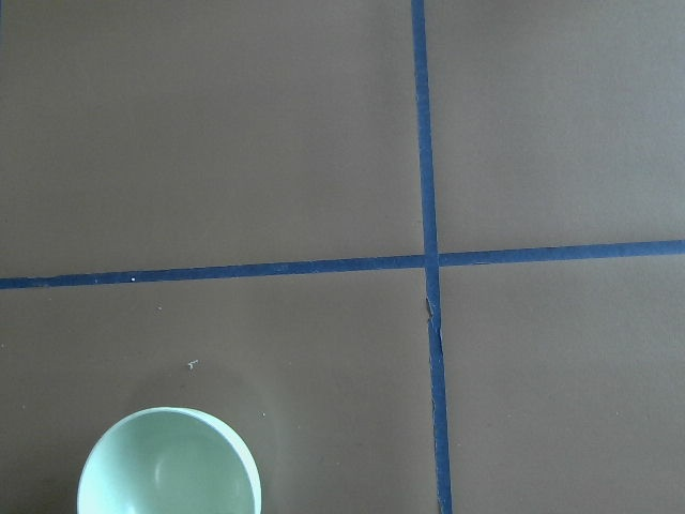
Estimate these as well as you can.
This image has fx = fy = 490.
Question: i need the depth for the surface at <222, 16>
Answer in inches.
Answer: The depth is 16.9 inches.

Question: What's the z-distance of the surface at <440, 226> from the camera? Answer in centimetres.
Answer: Looks like 38.5 centimetres.

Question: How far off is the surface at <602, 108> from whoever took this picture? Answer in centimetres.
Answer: Roughly 37.3 centimetres.

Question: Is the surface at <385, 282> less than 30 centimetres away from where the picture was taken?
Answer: nope

